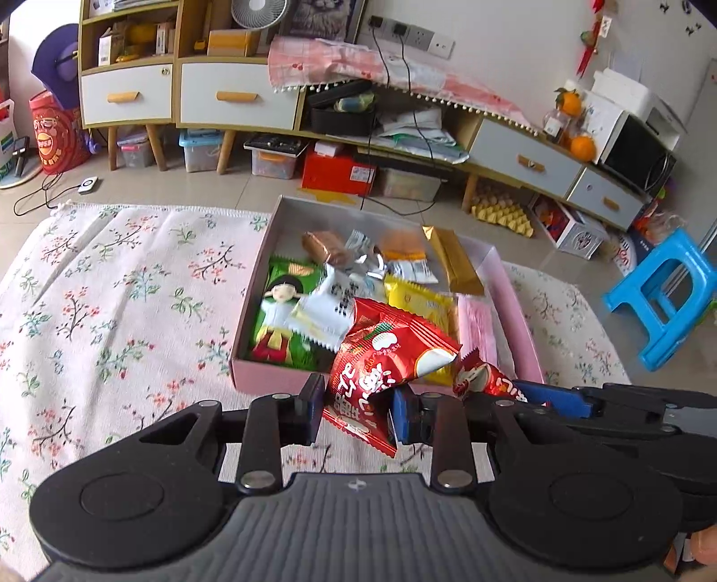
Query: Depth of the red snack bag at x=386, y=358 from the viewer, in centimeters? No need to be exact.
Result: ~13 cm
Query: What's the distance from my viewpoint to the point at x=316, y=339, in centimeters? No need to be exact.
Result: ~21 cm
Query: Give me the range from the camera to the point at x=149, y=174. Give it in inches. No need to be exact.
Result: ~37 in
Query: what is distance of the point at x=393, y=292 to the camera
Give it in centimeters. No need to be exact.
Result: ~27 cm
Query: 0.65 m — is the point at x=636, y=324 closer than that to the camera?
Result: no
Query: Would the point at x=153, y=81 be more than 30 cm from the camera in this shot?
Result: yes
